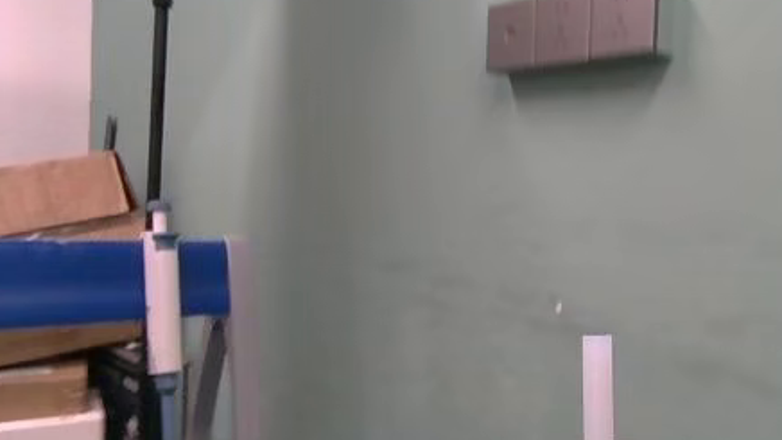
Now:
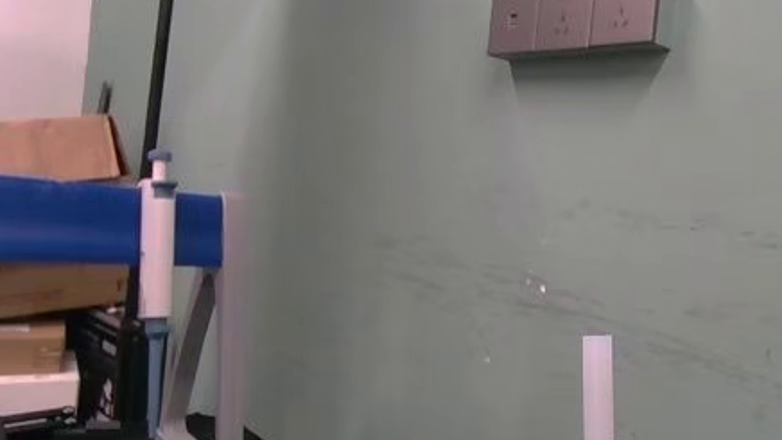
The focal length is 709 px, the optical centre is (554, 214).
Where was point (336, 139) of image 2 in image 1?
[340, 164]
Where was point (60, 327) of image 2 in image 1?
[81, 367]
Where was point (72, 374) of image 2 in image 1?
[96, 413]
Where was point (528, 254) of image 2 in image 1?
[540, 272]
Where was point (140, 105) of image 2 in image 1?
[143, 145]
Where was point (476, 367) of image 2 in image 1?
[496, 389]
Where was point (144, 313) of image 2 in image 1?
[154, 369]
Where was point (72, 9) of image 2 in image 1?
[72, 47]
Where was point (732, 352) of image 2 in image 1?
[757, 366]
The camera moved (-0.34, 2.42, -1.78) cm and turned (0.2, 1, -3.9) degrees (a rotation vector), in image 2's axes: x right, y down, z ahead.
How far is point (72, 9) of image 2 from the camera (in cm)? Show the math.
Same point in image 1: (72, 47)
Lens distortion: small
Without the rotation = (72, 47) rotated by (-0.2, -1, 3.9) degrees = (67, 14)
Shift in x = 67 - 72 = -5 px, too small to triangulate
Depth ~ 233.6 cm
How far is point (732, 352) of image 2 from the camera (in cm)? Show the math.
Same point in image 1: (757, 366)
Lens distortion: small
Without the rotation = (757, 366) rotated by (-0.2, -1, 3.9) degrees = (733, 381)
Shift in y = 381 - 352 = 29 px
Pixels from centre = 381 - 214 = 167 px
Depth = (focal length * move down - pixels from centre * move ahead) / shift = (709 * 2.42 - 167 * (-1.78)) / 29 = (1715.78 - (-297.26)) / 29 = 2013.04 / 29 = 69.4 cm
